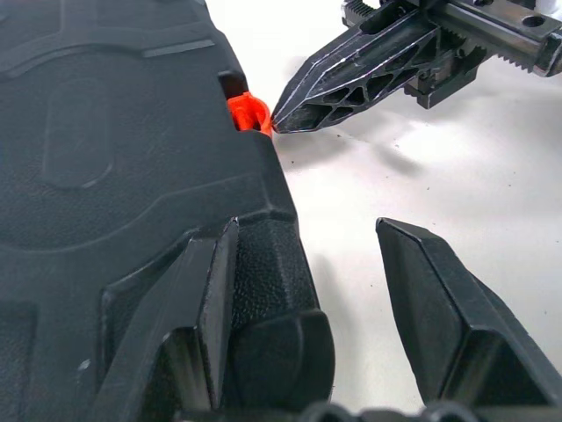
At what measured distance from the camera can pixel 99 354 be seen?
93 millimetres

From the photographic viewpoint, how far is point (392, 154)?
0.190m

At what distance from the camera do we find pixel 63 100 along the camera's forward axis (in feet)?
0.482

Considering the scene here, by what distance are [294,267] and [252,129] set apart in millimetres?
60

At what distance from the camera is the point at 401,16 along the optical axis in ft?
0.477

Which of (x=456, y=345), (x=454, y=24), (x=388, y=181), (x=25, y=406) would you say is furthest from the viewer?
(x=388, y=181)

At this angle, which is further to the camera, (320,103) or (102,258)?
(320,103)

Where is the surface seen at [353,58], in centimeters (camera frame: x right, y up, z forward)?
(3.0, 6.4, 14.3)

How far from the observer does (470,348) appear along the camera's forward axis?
0.062m

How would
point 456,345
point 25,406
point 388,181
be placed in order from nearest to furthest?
point 456,345 < point 25,406 < point 388,181

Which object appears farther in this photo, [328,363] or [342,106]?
[342,106]

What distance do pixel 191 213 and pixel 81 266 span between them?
3.7cm

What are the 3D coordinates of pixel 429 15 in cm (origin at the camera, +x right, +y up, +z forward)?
(6.0, 8.0, 13.9)

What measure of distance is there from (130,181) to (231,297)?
2.28 inches

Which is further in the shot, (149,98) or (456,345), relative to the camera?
(149,98)

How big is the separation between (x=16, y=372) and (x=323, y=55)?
0.493 ft

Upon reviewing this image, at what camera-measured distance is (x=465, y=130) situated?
204 mm

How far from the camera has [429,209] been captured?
17.1 cm

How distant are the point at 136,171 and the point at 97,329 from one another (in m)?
0.055

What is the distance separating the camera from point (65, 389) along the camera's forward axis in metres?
0.089

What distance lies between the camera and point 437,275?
0.070 metres

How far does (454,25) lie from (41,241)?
169 mm

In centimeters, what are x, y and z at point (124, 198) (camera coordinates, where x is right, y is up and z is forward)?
(-5.4, 0.5, 11.8)
